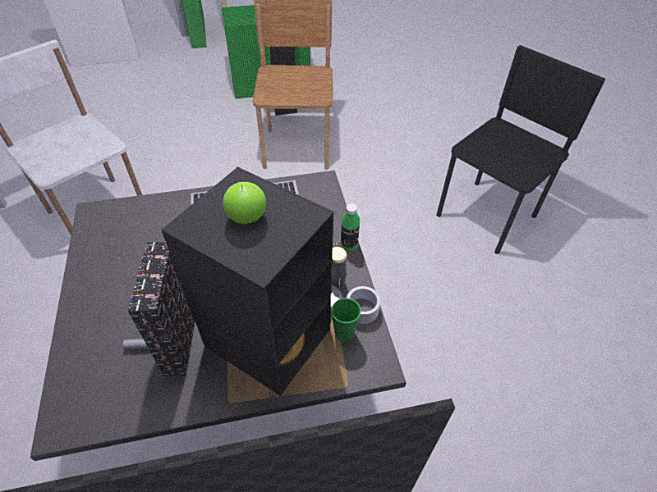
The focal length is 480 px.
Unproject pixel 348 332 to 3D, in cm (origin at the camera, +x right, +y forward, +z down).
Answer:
(5.2, 123.5, 22.2)

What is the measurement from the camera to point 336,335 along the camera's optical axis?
4.185ft

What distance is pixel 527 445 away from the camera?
1.885 m

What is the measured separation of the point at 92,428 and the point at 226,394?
31.1 centimetres

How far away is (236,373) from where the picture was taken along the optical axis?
121.4 centimetres

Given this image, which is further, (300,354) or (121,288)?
(121,288)

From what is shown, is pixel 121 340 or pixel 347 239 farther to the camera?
pixel 347 239

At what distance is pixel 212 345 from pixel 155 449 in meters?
0.913

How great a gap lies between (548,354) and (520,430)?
0.401 metres

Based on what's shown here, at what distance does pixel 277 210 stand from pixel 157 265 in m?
0.315

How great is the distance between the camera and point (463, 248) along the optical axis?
2.549 metres

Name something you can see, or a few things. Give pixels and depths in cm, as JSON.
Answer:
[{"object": "bottle", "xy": [350, 228], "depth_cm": 140.9}, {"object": "box", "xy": [163, 311], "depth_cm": 103.3}, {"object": "cup", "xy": [345, 314], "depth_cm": 127.8}]

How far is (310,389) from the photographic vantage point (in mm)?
1188

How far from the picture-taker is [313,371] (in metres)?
1.221

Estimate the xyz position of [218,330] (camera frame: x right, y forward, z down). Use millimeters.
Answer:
(-255, 1118, 197)

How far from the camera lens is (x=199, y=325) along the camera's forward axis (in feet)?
3.835

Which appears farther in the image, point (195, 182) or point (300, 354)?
point (195, 182)

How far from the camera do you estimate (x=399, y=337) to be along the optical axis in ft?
7.201
